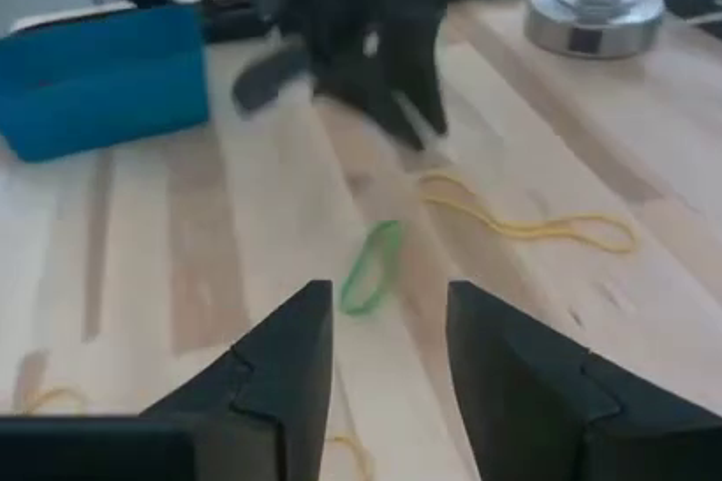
left or right for the teal-blue bin at column 85, row 83
[a] right
[b] left
b
How far ahead, along the approach direction, is the teal-blue bin at column 85, row 83 from the gripper fingers?
[a] 14 in
[b] 24 in
a
